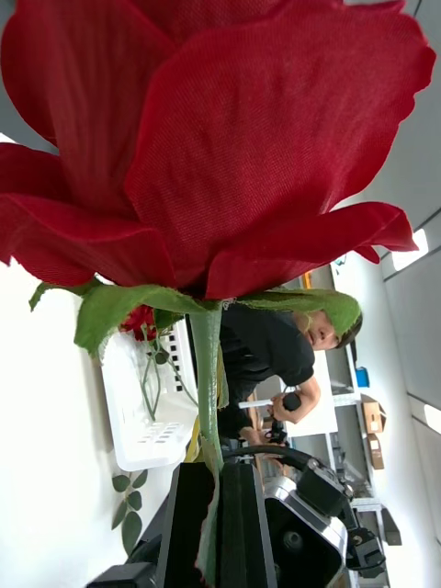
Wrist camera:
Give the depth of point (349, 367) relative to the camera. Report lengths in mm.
Roughly 4699 millimeters from the viewpoint.

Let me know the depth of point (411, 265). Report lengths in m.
Depth: 4.41 meters.

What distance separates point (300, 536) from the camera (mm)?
156 millimeters, roughly.

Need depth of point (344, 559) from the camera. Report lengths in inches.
6 inches from the camera.

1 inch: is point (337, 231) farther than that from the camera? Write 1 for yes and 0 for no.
1

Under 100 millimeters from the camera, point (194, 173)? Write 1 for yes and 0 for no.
1

